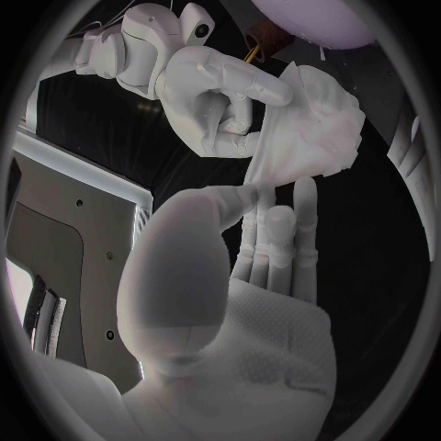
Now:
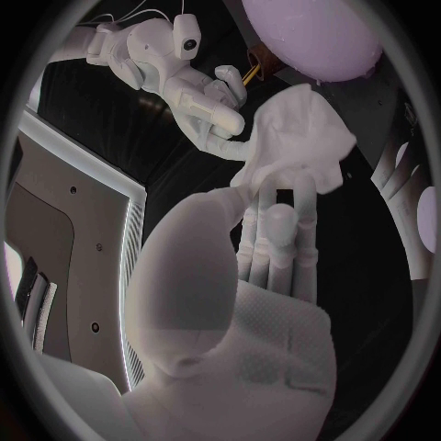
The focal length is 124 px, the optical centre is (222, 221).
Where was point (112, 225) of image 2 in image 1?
[121, 233]
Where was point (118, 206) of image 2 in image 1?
[126, 213]
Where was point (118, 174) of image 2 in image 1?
[123, 181]
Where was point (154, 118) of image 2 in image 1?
[153, 122]
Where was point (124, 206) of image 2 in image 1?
[132, 212]
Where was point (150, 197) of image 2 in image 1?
[156, 200]
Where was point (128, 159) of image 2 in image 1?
[131, 166]
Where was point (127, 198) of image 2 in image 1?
[134, 205]
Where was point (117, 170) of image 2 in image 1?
[121, 178]
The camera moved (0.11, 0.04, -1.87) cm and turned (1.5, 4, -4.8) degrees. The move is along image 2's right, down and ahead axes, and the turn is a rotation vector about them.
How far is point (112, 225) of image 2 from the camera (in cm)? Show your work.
In image 1: (121, 233)
Lens distortion: too large to triangulate
Depth by eye ≈ 98.6 cm
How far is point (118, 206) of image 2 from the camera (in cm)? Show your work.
In image 1: (126, 213)
Lens distortion: too large to triangulate
Depth by eye ≈ 107.6 cm
